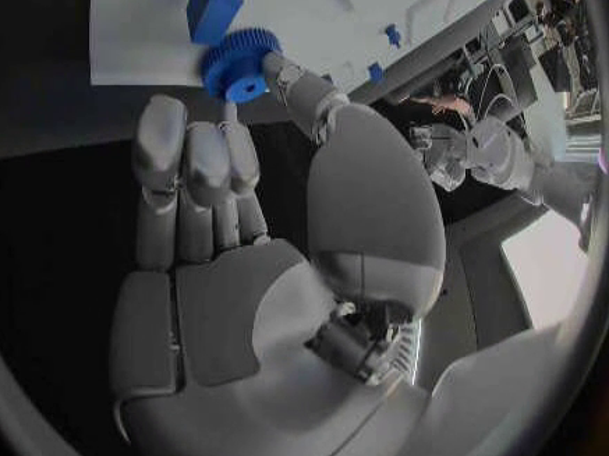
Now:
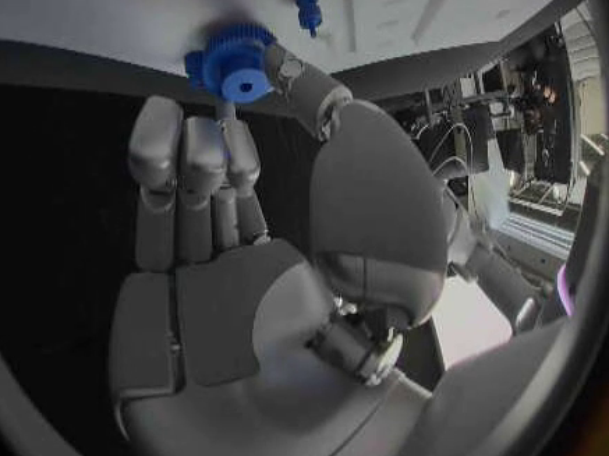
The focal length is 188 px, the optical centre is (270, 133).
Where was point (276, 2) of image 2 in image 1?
[375, 35]
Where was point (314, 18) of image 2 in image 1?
[398, 39]
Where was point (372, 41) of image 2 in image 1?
[420, 34]
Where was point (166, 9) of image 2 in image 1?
[325, 52]
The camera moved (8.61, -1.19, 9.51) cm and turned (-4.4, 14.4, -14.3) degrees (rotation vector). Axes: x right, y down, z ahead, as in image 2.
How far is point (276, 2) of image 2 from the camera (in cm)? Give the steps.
Same point in image 1: (375, 35)
Lens distortion: too large to triangulate
Depth by eye ~ 10.4 cm
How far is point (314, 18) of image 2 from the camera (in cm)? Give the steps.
Same point in image 1: (398, 39)
Lens distortion: too large to triangulate
Depth by eye ~ 9.6 cm
